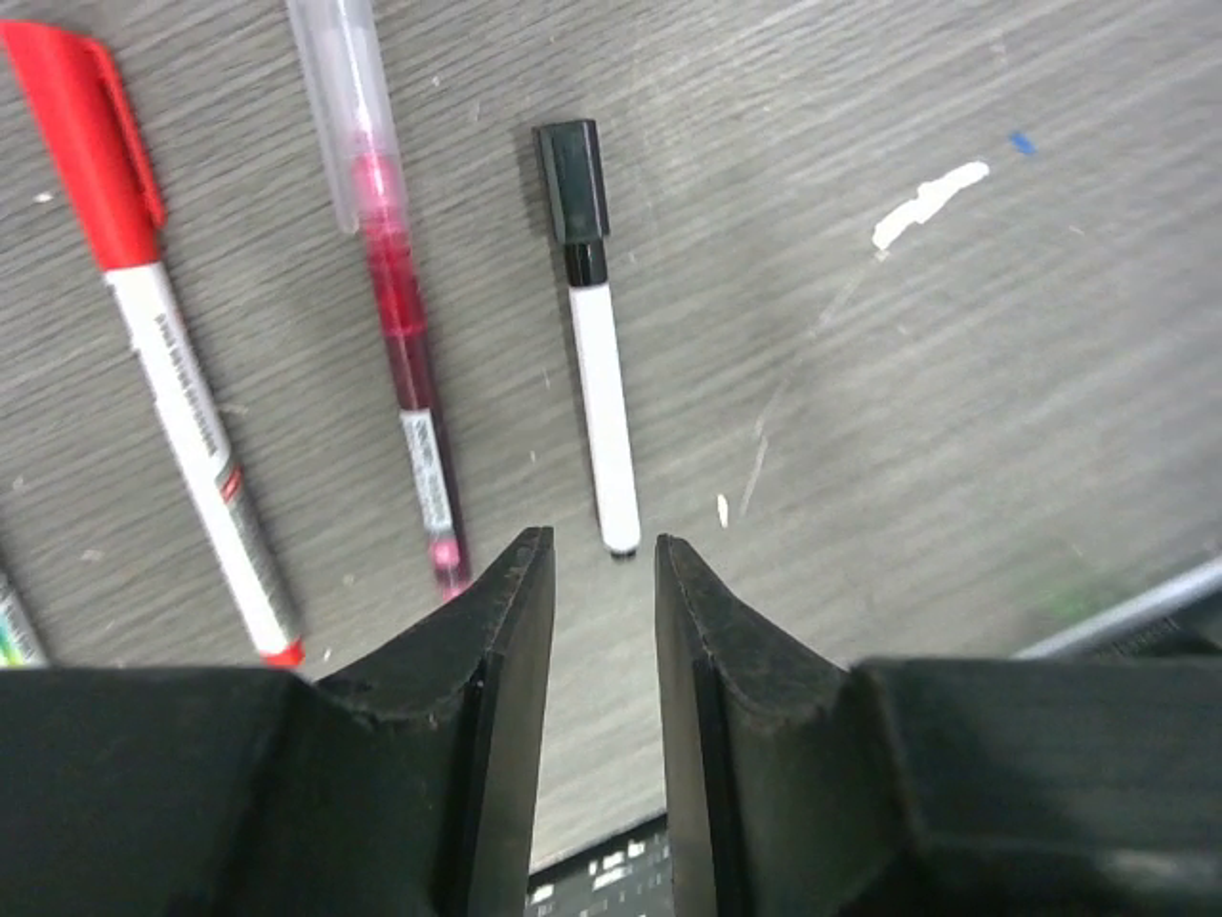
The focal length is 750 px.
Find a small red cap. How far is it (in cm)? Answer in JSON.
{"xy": [294, 650], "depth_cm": 18.5}
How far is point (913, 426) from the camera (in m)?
0.20
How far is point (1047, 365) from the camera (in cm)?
20.4
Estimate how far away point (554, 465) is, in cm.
18.7
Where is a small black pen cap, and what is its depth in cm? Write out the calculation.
Position in the image: (569, 157)
Opposite edges: (565, 123), (588, 286)
Size in the image = sqrt((588 - 565)^2 + (286 - 123)^2) = 165 px
Physical size ≈ 3.2 cm
Distance = focal length * physical size / size in the image = 750 * 3.2 / 165 = 14.5 cm
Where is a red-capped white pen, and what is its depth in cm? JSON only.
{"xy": [69, 81], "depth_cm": 12.9}
